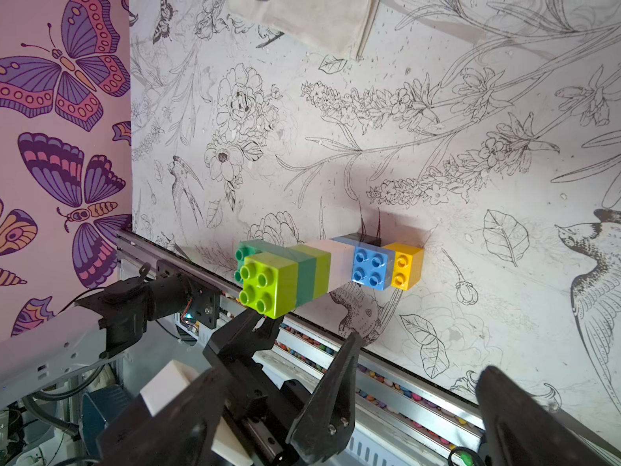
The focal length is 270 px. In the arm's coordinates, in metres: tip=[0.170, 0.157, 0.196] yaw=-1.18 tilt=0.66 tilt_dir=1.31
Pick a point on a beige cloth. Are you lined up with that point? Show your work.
Beige cloth: pixel (331, 25)
Going straight down, the gripper lands at: (456, 274)
Gap right in the picture ≈ -0.137 m
Gap up in the picture ≈ 0.249 m
Picture right, in the arm's axes = (cos(yaw), sin(yaw)) = (cos(-1.18), sin(-1.18)) = (0.381, -0.925)
Picture up, in the arm's axes = (-sin(yaw), cos(yaw)) = (0.925, 0.381)
Move = gap right × picture right + gap up × picture up = -0.137 × (0.381, -0.925) + 0.249 × (0.925, 0.381) = (0.178, 0.222) m
New position = tip + move = (0.170, 0.157) + (0.178, 0.222) = (0.348, 0.379) m
Distance to move = √(0.178² + 0.222²) = 0.285 m
Lined up (within 0.02 m)? 0.285 ≥ 0.02, so no
